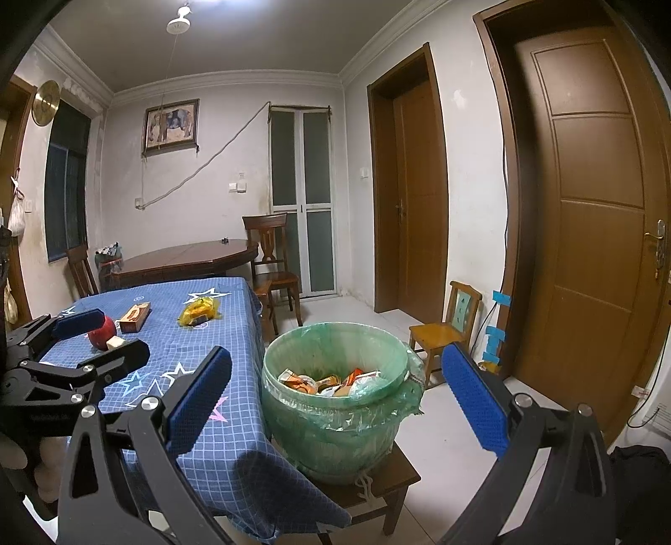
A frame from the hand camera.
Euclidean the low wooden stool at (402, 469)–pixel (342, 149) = 2.7m
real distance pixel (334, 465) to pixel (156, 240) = 2.5m
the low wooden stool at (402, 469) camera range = 0.4m
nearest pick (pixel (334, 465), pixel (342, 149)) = Pixel (334, 465)
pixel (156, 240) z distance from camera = 2.0m
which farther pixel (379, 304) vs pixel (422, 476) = Pixel (379, 304)
